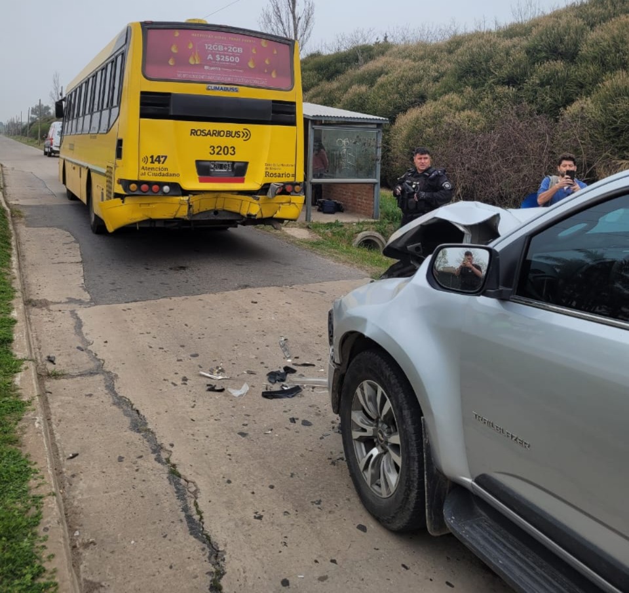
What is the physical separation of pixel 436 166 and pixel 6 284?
10.9 m

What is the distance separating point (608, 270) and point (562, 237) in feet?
0.83

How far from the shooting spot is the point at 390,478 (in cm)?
296

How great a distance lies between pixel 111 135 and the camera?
9.04 metres

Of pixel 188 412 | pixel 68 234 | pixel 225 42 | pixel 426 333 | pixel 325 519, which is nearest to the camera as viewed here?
pixel 426 333

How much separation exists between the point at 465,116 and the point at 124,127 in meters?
12.6

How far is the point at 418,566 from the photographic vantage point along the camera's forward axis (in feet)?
9.39

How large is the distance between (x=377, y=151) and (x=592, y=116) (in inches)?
205

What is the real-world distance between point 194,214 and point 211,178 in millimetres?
559

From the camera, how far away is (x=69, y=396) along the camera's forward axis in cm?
464

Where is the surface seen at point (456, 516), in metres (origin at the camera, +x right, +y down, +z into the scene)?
(0.57, 0.88, 2.49)

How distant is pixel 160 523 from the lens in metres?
3.14

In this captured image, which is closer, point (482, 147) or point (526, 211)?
point (526, 211)

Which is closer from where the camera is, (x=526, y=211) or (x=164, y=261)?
(x=526, y=211)

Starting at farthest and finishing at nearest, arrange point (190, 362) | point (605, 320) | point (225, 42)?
1. point (225, 42)
2. point (190, 362)
3. point (605, 320)

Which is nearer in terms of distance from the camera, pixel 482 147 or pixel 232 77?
pixel 232 77

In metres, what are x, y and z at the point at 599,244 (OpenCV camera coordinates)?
(0.98, -0.18, 2.14)

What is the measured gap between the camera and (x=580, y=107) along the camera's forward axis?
1555 cm

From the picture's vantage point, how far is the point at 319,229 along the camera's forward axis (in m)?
12.8

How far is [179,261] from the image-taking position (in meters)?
9.41

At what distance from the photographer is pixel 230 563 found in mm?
2852

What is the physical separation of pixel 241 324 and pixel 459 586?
4.11 metres

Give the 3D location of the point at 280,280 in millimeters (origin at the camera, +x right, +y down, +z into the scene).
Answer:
(-467, -222, 8461)
